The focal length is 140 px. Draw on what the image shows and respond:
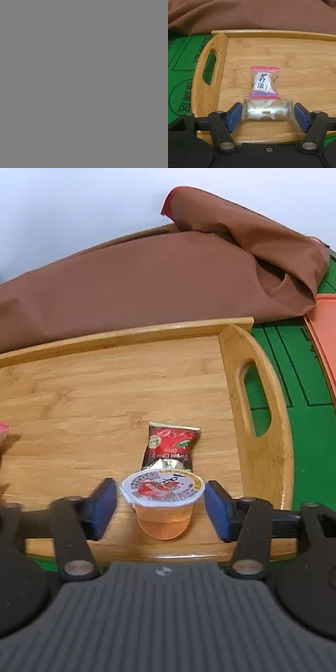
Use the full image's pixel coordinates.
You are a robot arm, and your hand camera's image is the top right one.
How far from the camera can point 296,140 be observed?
143 millimetres

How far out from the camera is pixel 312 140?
0.210 feet

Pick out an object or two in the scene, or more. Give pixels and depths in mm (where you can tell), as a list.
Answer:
- pink-ended packet (263, 82): 190 mm
- wooden tray (288, 51): 281 mm
- clear-wrapped snack (267, 110)

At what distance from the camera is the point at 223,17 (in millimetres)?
317

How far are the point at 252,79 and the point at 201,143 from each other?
0.158 metres

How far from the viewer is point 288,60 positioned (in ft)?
0.856

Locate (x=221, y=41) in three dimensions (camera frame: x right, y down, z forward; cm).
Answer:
(-6.5, -8.8, 28.0)

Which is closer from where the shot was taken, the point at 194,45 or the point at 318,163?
the point at 318,163

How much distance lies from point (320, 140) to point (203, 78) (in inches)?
8.56

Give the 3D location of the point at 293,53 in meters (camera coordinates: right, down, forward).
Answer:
(0.087, -0.063, 0.276)

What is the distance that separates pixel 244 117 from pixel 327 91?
0.145 meters

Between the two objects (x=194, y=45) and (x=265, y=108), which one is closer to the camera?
(x=265, y=108)

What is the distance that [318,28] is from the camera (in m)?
0.329

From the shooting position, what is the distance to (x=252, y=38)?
311 millimetres

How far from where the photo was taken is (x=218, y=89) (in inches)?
8.29

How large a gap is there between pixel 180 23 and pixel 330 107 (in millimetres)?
380

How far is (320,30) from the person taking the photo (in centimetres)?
32.7

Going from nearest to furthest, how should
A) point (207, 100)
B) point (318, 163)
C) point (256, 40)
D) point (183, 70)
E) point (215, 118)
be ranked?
point (318, 163) < point (215, 118) < point (207, 100) < point (183, 70) < point (256, 40)
